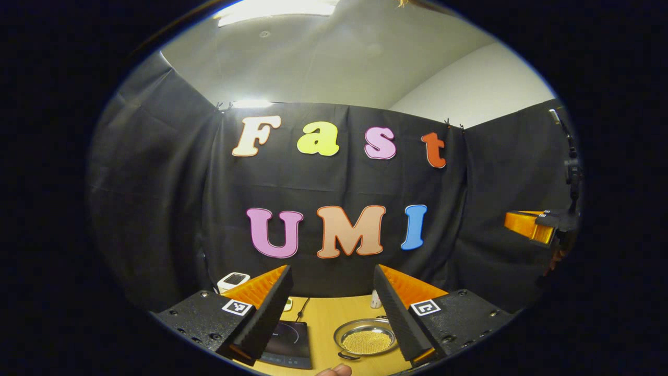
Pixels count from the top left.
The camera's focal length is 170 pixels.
depth at the surface at (308, 66): 139.6 centimeters.
depth at the surface at (199, 190): 72.5 centimeters.
depth at the surface at (444, 84): 109.1 centimeters.
